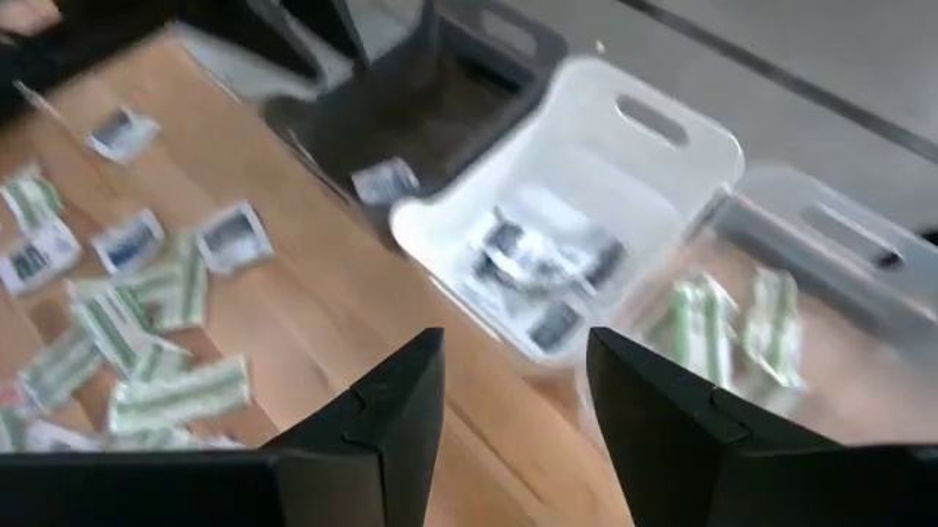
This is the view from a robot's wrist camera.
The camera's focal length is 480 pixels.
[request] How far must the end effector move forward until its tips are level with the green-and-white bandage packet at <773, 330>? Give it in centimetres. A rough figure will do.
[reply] 17 centimetres.
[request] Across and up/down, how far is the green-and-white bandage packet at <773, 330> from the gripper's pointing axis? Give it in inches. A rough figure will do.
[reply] Right by 7 inches, then down by 4 inches.
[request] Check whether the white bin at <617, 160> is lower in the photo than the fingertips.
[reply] No.
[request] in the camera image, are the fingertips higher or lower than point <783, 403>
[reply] Higher.
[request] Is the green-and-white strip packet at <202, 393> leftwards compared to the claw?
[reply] Yes.
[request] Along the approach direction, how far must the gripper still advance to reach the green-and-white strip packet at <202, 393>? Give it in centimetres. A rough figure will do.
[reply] 17 centimetres.
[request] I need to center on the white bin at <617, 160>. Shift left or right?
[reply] Right.
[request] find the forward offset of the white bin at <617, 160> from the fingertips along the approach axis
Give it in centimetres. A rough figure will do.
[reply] 28 centimetres.
